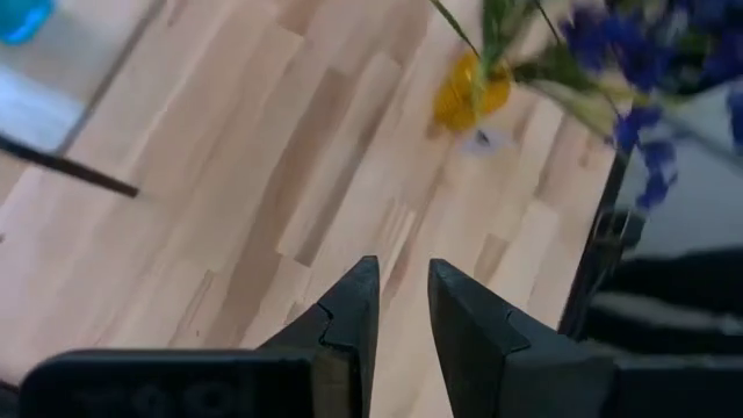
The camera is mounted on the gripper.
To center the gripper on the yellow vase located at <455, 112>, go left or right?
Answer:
Right.
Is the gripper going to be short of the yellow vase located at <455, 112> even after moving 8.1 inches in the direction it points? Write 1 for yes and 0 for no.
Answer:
1
